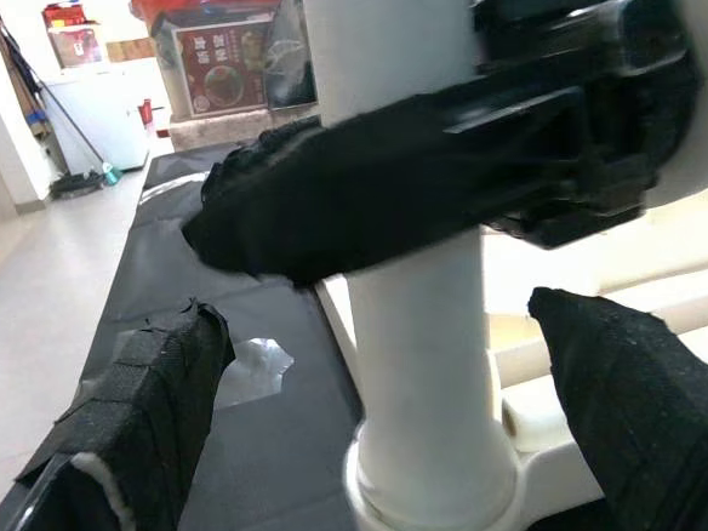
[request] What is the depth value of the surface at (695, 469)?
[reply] 6.1 centimeters
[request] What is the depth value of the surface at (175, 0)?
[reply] 104.6 centimeters
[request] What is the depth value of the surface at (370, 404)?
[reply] 14.2 centimeters
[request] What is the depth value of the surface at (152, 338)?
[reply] 7.9 centimeters
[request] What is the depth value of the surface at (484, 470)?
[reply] 14.4 centimeters
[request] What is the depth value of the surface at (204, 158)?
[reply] 77.9 centimeters
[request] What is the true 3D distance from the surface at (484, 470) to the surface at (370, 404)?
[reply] 3.9 centimeters
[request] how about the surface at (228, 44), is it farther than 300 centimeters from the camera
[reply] No
